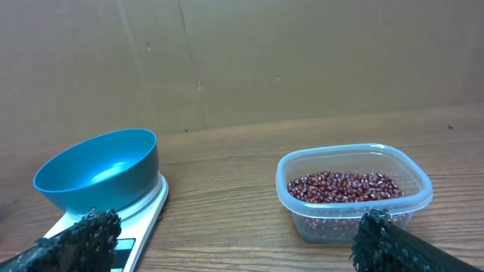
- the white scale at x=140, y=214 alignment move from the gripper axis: 14.3 cm to the left, 17.6 cm down
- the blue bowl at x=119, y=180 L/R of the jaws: left
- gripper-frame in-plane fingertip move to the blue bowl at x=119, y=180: 15.3 cm to the left, 10.9 cm down
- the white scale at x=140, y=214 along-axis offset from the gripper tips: 19.5 cm
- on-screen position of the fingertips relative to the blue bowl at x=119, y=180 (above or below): below
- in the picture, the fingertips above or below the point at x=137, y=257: above
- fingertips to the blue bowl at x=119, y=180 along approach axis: 18.4 cm
